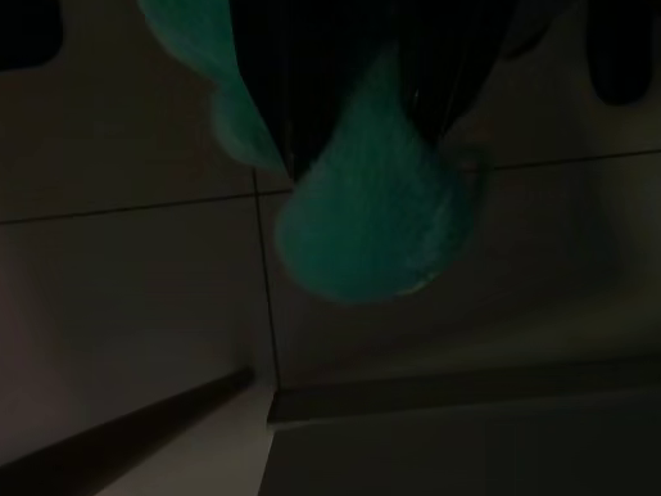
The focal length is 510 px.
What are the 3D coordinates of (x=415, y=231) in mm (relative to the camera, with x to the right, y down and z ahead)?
(14, -3, 82)

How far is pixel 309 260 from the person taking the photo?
90mm

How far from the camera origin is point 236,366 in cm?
68.6

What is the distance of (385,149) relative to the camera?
0.08 metres

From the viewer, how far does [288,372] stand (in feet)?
2.27

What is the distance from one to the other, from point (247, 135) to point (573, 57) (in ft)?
2.18

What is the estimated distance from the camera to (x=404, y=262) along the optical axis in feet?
0.28

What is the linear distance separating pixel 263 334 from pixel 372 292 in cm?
61.2

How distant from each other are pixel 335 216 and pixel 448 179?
19mm

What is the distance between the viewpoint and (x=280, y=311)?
0.69 m

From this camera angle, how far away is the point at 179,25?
0.09 metres

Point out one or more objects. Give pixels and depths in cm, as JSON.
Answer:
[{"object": "teal fluffy pompom", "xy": [374, 221], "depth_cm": 8.2}]

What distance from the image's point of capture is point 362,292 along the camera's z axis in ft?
0.29

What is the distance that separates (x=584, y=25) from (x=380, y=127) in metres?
0.68

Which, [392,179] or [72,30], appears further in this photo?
[72,30]

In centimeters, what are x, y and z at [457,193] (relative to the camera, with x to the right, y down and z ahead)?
(2.1, -0.9, 8.3)

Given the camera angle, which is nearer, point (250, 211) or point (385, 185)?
point (385, 185)
